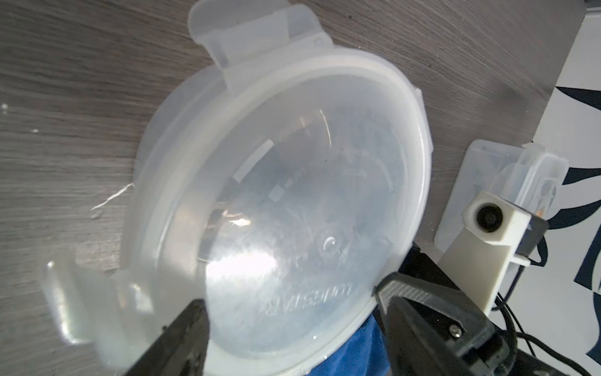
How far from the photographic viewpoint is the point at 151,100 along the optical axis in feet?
0.433

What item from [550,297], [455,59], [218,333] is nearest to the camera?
[218,333]

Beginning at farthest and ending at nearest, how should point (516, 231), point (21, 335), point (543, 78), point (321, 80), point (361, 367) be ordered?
point (543, 78) → point (361, 367) → point (516, 231) → point (21, 335) → point (321, 80)

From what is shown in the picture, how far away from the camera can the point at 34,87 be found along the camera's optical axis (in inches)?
4.15

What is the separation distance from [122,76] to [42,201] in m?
0.068

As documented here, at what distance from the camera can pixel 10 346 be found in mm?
139

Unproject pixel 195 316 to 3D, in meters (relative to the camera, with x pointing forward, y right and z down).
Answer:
(0.086, -0.034, 0.038)

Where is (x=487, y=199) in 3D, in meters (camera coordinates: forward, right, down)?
(0.205, 0.140, 0.007)

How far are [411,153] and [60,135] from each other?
169mm

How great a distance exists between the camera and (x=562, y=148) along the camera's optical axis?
0.525 meters

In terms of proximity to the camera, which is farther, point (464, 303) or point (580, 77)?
point (580, 77)

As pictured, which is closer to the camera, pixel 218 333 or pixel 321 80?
pixel 321 80

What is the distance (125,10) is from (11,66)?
0.050m

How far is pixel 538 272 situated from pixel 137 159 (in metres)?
0.736

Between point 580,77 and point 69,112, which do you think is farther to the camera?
point 580,77

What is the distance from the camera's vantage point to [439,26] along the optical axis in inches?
9.54

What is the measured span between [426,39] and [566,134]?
48.7 centimetres

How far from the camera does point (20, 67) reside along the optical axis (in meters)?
0.101

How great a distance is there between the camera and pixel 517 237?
0.192m

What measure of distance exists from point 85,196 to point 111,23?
81 millimetres

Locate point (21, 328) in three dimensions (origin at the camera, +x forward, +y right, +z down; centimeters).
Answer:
(13.8, -14.6, 6.8)

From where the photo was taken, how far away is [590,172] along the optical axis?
50.2 centimetres

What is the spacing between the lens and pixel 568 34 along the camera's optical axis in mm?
458
